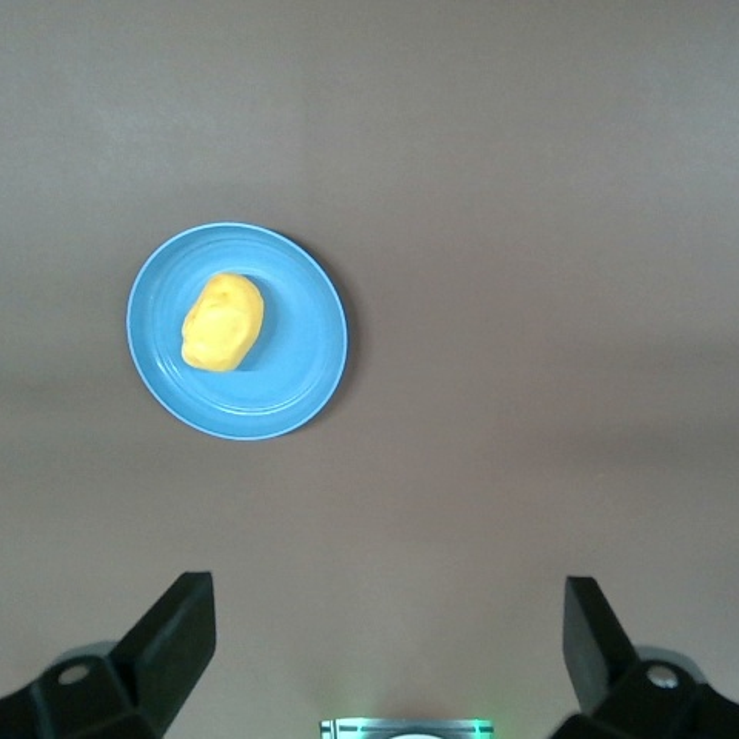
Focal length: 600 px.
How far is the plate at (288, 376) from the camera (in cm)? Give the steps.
Actual size ≈ 19.9 cm
Opposite edges: (128, 331), (347, 331)
Apparent size = 347 - 128 = 219 px
Depth = focal length * actual size / apparent size = 600 * 19.9 / 219 = 54.5 cm
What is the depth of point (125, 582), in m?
0.624
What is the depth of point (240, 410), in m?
0.565
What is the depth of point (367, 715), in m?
0.661
